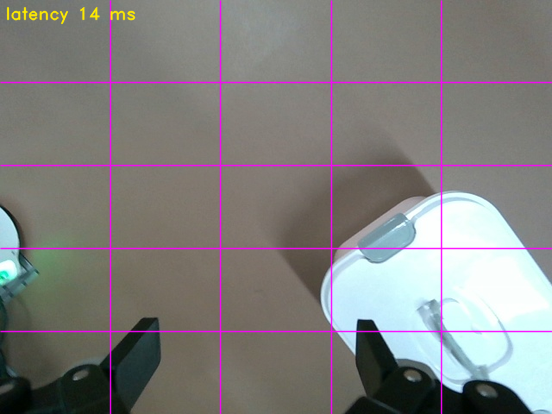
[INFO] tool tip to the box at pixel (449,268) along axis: 9.0 in
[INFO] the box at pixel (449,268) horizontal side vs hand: Right
